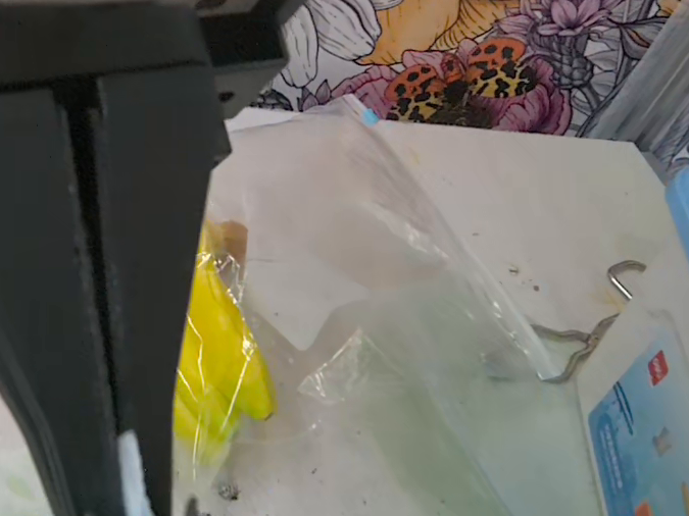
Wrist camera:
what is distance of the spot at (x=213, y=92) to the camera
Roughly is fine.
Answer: 112 mm
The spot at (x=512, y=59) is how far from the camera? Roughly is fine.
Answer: 747 mm
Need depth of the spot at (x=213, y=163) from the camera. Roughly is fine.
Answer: 114 mm
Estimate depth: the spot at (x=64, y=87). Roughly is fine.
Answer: 97 mm
